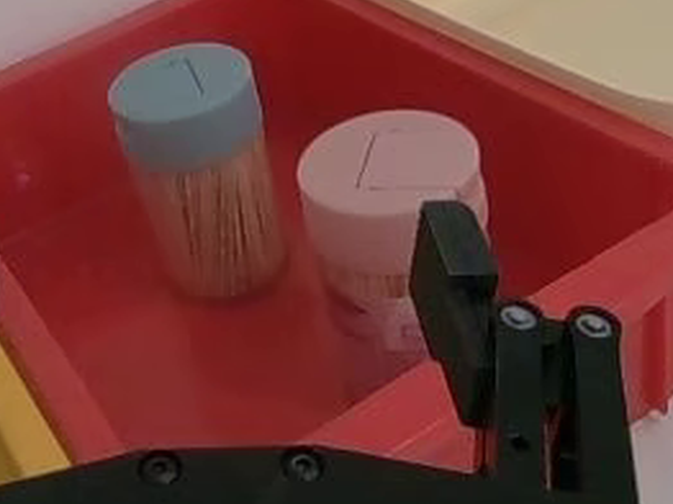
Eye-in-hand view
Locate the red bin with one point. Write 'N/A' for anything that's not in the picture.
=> (x=666, y=266)
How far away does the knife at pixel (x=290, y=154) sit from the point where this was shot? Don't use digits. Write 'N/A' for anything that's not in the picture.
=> N/A
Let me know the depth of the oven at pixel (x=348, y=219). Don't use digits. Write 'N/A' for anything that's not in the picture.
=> N/A
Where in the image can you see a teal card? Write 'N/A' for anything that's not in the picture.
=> N/A
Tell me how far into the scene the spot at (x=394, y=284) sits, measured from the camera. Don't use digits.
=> twenty-eight centimetres
